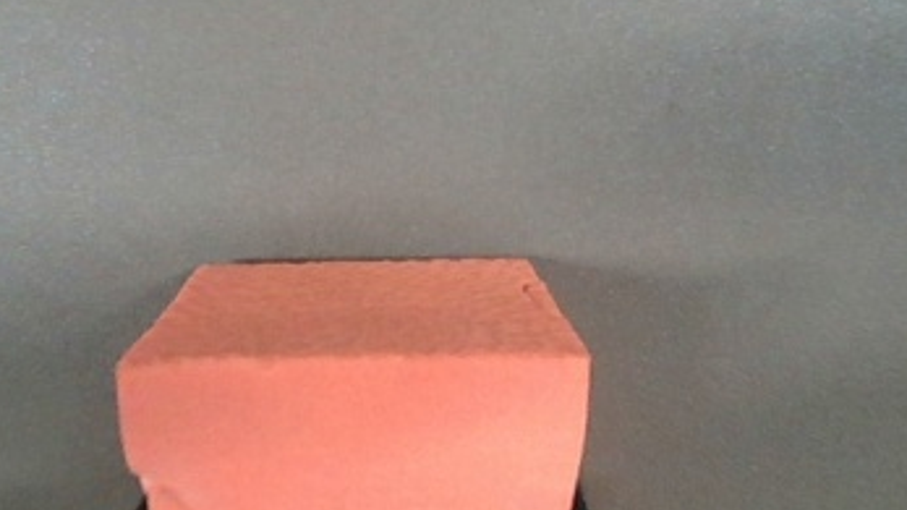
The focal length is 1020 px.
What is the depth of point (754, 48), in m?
0.18
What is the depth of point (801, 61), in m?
0.18
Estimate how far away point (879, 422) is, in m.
0.18
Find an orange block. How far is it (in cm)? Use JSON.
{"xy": [356, 435], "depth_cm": 12.6}
